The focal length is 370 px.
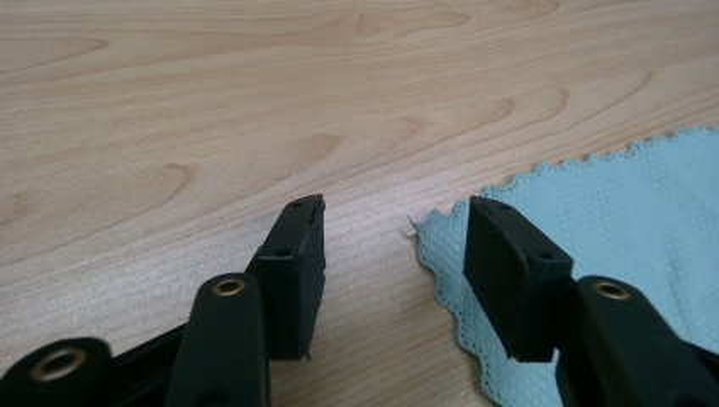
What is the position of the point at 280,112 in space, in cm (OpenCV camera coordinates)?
(-2.9, -3.3, 13.5)

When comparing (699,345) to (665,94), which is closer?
(699,345)

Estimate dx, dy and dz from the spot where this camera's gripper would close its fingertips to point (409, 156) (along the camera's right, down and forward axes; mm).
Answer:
(9, -25, 23)

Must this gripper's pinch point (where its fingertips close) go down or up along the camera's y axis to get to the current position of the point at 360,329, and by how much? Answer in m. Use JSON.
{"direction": "down", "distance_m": 0.028}

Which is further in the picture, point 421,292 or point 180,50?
point 180,50

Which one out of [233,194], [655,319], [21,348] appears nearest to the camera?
[655,319]

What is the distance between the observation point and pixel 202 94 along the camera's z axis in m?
0.132

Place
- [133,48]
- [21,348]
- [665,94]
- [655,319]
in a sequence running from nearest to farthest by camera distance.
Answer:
[655,319], [21,348], [133,48], [665,94]

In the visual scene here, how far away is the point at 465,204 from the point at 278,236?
77 mm

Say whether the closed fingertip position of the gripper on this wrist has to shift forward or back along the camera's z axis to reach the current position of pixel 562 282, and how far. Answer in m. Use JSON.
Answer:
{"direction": "back", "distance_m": 0.045}

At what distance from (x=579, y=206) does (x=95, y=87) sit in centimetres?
18.0

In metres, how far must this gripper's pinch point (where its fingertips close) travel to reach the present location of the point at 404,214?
0.012

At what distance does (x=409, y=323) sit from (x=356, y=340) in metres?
0.016

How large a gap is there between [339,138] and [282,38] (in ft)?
0.184

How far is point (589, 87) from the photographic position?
0.180 meters

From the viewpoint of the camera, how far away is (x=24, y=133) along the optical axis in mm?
112

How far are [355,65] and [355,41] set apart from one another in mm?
15

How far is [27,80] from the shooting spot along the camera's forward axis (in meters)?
0.121

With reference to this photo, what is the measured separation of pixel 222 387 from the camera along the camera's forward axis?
0.047 meters

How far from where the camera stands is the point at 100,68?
0.422 feet

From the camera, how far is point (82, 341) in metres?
0.055

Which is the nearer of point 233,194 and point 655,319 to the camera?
point 655,319

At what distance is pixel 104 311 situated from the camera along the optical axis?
0.093m

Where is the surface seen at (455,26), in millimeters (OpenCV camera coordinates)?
(48, -89, 183)

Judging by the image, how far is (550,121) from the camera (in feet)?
0.531

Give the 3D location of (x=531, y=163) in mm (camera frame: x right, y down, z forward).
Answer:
(69, -16, 147)

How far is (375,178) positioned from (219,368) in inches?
3.49
